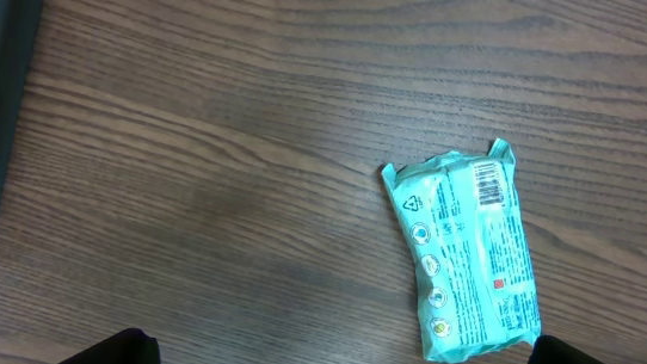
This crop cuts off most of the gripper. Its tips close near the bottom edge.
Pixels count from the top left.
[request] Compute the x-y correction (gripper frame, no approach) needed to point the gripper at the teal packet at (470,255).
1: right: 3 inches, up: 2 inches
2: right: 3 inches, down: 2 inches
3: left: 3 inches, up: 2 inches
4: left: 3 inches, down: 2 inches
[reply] 2
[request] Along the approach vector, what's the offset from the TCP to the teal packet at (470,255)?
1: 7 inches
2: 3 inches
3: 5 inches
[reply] 3
